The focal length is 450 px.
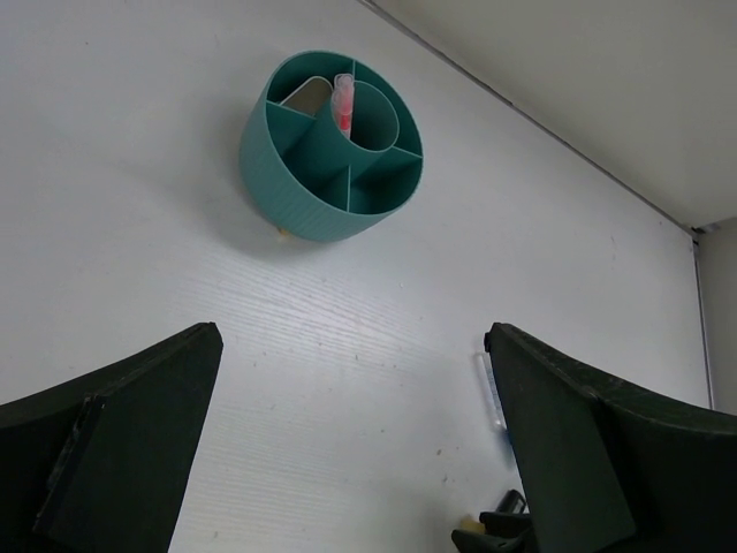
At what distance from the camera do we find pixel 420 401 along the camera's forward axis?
0.46 meters

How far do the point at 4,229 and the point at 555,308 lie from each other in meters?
0.59

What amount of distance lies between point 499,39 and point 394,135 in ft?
1.12

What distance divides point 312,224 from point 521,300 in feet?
1.04

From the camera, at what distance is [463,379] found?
0.49 m

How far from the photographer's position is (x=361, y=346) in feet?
1.43

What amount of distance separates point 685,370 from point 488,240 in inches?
18.18

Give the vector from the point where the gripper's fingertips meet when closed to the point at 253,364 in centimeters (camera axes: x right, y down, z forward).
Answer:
(-9.3, 5.2, 22.9)

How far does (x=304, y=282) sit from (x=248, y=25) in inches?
10.65

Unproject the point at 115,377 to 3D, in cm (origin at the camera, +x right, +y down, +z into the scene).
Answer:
(-5.5, 2.0, 9.6)

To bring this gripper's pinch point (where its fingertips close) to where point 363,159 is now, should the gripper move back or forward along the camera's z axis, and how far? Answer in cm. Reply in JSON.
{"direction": "forward", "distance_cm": 20.5}

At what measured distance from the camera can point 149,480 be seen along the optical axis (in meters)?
0.10

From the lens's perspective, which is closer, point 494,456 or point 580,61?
point 494,456

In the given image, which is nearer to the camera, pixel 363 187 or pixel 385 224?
pixel 363 187

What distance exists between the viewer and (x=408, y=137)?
413mm

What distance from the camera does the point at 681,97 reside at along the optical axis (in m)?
0.62

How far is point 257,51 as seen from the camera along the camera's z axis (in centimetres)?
45.2

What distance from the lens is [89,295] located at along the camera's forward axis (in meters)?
0.33

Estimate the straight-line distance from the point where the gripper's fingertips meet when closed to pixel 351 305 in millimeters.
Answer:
292

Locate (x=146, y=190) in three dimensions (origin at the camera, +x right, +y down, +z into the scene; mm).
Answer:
(-184, -76, 366)

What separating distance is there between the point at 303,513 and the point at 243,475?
0.202 feet

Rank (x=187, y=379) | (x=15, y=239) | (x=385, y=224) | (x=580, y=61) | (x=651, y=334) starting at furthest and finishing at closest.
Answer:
(x=651, y=334) > (x=580, y=61) > (x=385, y=224) > (x=15, y=239) > (x=187, y=379)

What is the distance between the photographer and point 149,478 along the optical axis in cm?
10.2

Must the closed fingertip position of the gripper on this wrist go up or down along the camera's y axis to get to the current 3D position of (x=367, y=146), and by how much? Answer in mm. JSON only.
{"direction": "up", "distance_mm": 133}

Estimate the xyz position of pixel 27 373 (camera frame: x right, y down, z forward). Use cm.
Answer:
(-23.1, 6.1, 29.8)

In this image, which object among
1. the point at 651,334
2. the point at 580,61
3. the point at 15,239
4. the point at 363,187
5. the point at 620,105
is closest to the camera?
the point at 15,239

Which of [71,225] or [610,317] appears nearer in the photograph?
[71,225]
